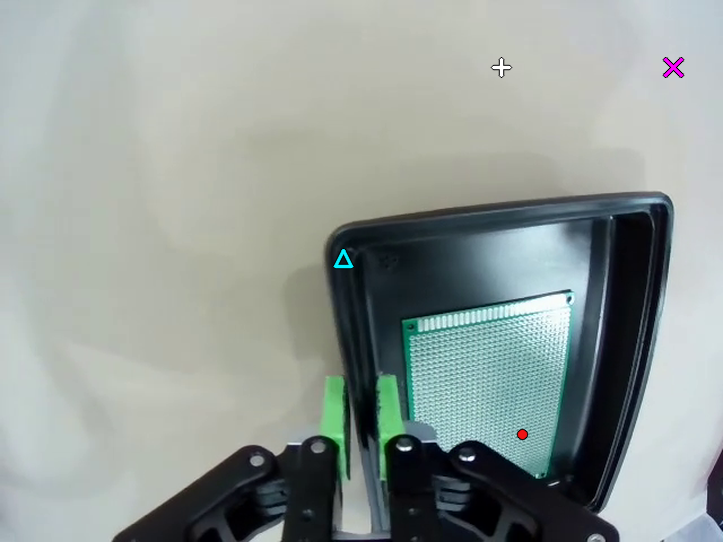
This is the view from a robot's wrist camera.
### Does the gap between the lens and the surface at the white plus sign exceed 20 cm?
No.

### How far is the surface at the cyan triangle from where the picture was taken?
12.1 cm.

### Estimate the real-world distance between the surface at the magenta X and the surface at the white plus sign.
~10.2 cm

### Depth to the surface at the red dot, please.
Maybe 19.2 cm.

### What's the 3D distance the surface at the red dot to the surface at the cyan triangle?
~14.4 cm

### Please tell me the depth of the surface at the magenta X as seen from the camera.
Roughly 13.6 cm.

